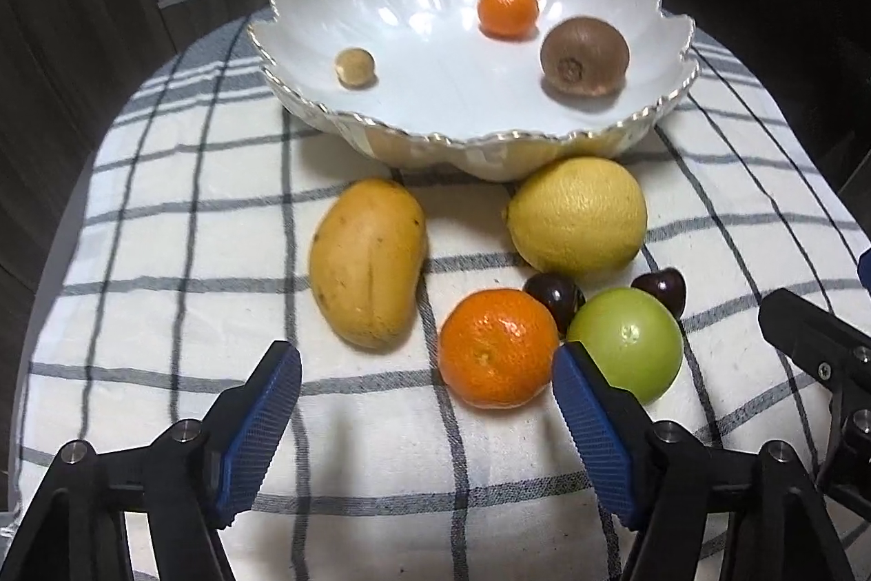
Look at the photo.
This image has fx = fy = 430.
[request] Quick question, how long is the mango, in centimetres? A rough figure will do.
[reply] 7 centimetres.
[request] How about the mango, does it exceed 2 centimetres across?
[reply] Yep.
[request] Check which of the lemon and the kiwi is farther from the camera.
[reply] The kiwi.
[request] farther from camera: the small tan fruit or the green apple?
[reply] The small tan fruit.
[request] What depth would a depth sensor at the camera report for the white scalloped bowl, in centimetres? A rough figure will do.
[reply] 26 centimetres.
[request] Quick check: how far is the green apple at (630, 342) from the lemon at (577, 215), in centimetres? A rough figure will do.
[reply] 5 centimetres.
